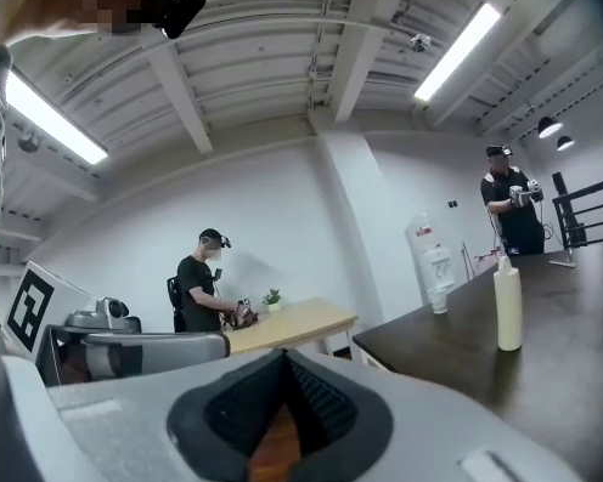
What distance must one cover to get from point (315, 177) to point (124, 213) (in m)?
2.33

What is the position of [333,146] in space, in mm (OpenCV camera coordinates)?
(352, -1015, 1888)

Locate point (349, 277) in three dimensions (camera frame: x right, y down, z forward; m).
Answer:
(0.508, 0.377, 1.890)

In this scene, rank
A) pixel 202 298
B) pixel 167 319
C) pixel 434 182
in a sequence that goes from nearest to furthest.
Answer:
pixel 202 298 → pixel 167 319 → pixel 434 182

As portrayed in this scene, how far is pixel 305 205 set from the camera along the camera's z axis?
196.8 centimetres

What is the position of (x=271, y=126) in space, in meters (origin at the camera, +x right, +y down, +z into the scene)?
(-0.326, -1.354, 1.999)

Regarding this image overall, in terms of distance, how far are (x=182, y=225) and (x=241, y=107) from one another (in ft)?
4.66

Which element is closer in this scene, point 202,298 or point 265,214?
point 202,298

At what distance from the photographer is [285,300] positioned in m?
1.77

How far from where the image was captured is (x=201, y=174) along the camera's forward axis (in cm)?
187.3

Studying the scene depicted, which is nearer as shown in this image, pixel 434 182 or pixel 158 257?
pixel 158 257

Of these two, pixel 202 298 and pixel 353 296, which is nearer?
pixel 202 298

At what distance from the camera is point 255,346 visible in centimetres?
80.3

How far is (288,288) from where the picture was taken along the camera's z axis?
179.6 cm

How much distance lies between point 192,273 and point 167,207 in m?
1.09

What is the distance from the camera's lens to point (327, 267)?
188.0cm

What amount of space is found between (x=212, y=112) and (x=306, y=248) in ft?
5.76

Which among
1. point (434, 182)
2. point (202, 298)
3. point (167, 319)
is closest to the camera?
point (202, 298)

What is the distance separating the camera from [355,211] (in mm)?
1768

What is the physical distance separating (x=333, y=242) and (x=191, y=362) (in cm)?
188.3

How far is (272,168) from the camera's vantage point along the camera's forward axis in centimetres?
199.6

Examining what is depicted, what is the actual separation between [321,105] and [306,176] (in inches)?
37.28

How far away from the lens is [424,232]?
1.82 m
